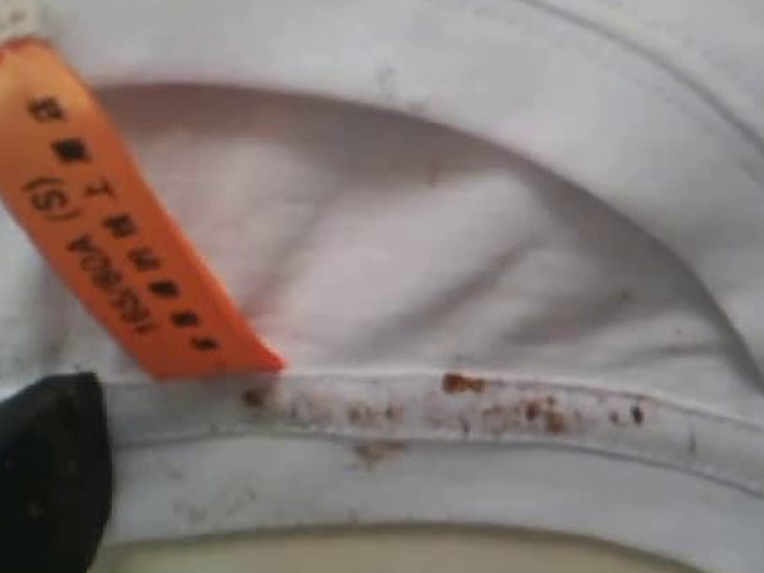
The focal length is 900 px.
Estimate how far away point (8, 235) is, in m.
0.11
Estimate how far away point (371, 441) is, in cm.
12.3
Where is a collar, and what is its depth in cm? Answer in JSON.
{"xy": [480, 434], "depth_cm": 12.4}
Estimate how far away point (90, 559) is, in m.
0.12
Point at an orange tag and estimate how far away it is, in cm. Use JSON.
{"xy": [101, 213], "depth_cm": 10.2}
